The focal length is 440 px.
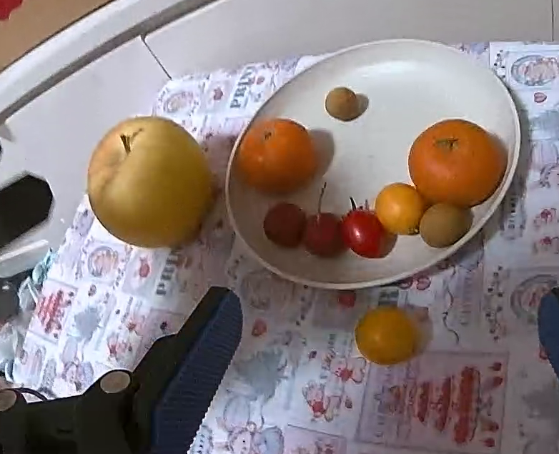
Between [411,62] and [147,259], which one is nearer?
[411,62]

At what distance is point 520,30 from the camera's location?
395 millimetres

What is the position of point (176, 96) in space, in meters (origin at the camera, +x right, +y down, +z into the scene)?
(-0.111, -0.129, 0.431)

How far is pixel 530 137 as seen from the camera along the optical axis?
237 millimetres

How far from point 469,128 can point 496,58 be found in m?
0.108

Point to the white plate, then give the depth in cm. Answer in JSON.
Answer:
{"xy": [447, 63], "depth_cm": 27.6}

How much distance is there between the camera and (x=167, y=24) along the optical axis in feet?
1.345

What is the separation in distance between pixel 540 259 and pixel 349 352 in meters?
0.115

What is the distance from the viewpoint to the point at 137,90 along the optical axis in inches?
18.59

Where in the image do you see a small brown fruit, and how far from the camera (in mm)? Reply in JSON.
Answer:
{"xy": [343, 103], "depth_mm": 300}

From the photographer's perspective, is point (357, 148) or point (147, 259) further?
point (147, 259)

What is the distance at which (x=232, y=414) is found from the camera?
0.246 metres

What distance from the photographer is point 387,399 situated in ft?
0.692

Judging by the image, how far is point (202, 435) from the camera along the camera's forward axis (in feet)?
0.809

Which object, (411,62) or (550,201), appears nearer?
(550,201)

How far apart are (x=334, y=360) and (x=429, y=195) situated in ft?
0.347

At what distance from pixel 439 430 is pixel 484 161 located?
0.465 ft

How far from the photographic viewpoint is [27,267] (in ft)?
2.877

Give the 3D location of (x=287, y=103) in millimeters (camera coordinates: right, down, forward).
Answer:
(5, -95, 332)

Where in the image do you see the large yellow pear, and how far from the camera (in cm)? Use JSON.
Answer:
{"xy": [150, 183], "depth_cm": 27.4}

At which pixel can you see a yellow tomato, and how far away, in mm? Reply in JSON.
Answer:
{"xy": [398, 207], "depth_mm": 231}
